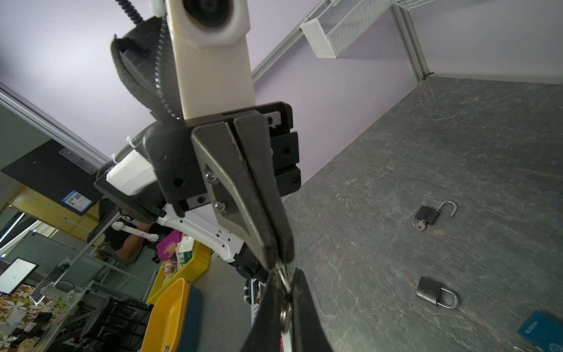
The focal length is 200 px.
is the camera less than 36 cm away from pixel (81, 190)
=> no
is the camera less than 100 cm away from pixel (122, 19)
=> yes
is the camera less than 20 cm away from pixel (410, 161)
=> no
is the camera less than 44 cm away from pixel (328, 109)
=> no
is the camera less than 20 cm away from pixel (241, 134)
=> yes
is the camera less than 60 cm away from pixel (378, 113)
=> no
